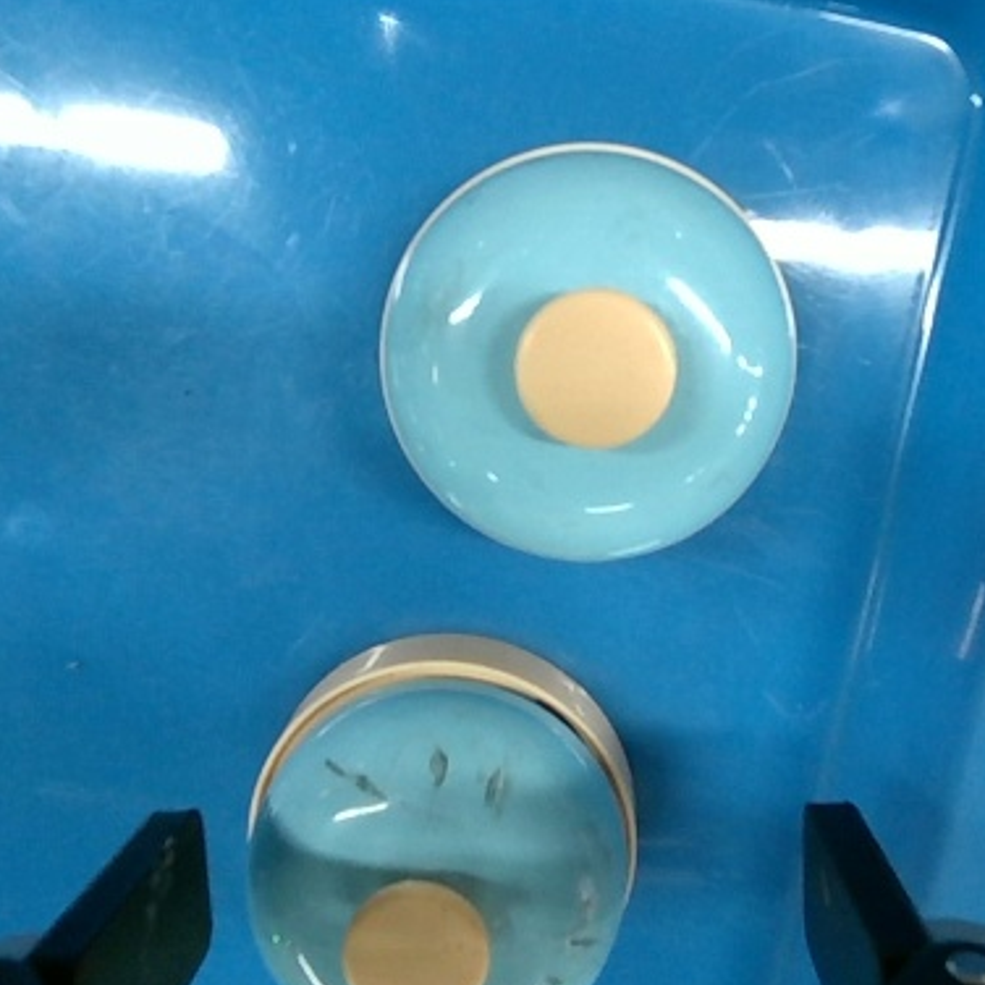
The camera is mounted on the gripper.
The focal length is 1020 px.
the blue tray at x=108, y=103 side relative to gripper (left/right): left
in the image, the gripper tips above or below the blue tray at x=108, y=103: below
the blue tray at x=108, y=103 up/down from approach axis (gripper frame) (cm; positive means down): -12
